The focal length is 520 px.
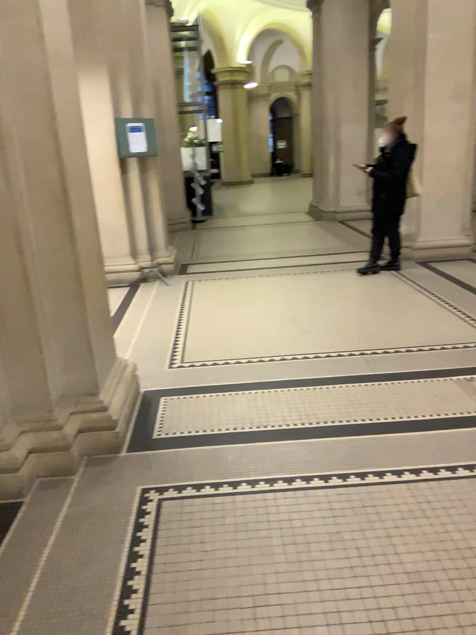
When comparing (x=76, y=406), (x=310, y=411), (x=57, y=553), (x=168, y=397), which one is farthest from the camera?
(x=168, y=397)

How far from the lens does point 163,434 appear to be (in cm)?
275

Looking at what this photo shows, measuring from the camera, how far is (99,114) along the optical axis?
2.82 meters

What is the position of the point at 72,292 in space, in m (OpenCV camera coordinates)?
(-0.81, -0.09, 2.58)

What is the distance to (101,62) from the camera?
2.88 meters

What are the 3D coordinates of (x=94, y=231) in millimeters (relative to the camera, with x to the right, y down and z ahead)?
(-715, -400, 2623)

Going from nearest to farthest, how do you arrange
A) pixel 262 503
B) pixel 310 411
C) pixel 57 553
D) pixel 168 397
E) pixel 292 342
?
pixel 57 553, pixel 262 503, pixel 310 411, pixel 168 397, pixel 292 342

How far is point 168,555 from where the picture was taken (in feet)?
6.30

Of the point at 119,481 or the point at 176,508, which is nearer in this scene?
the point at 176,508

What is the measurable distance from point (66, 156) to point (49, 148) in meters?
0.08

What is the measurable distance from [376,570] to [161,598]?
735 millimetres

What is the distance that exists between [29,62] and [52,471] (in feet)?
5.93

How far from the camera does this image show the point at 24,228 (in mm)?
2285

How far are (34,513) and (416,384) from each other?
7.23ft

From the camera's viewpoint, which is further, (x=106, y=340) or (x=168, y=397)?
(x=168, y=397)

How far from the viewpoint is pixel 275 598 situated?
5.63 ft

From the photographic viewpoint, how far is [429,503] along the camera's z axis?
2.09m

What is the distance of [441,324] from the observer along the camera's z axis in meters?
4.09

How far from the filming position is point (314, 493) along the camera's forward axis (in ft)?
7.20

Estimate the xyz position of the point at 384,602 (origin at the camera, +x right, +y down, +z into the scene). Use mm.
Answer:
(470, 932, 1670)

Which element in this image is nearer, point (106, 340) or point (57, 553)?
point (57, 553)

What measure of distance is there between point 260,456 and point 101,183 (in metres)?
1.76

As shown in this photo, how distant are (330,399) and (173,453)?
39.0 inches
